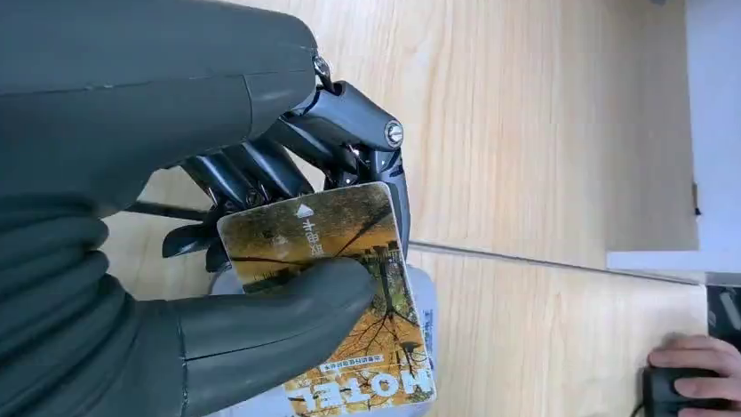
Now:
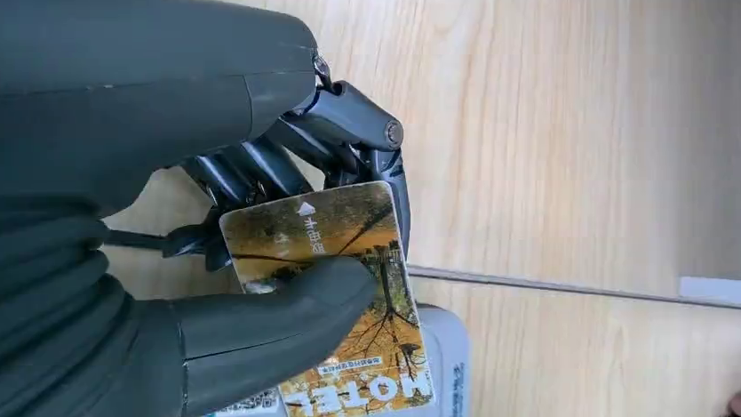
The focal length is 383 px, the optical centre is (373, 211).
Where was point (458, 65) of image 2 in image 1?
[424, 75]
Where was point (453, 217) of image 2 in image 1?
[422, 198]
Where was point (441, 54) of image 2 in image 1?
[410, 67]
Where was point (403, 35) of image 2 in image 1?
[380, 51]
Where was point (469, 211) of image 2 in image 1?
[435, 194]
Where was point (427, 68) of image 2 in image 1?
[400, 78]
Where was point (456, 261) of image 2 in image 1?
[425, 234]
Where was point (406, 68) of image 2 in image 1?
[383, 78]
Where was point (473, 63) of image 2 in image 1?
[436, 74]
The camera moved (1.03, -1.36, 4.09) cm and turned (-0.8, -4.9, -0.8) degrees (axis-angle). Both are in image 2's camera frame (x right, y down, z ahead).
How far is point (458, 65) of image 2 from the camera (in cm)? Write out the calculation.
Match in image 1: (424, 75)
Lens distortion: small
With the camera's turn undone = (424, 75) rotated by (0.8, 4.9, 0.8) degrees = (460, 68)
Parallax in y = 68 − 65 = 3 px, too small to triangulate
Estimated depth ≈ 19.7 cm
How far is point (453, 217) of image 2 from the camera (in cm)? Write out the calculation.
Match in image 1: (422, 198)
Lens distortion: small
With the camera's turn undone = (422, 198) rotated by (0.8, 4.9, 0.8) degrees = (456, 193)
Parallax in y = 193 − 217 = -24 px
Pixels from centre = 193 − 211 = -18 px
Depth = (focal length × move down − pixels from centre × move ahead) / parallax = (383 × (-1.36) − (-18) × 4.09) / (-24) = (-520.88 − (-73.62)) / (-24) = -447.26 / (-24) = 18.6 cm
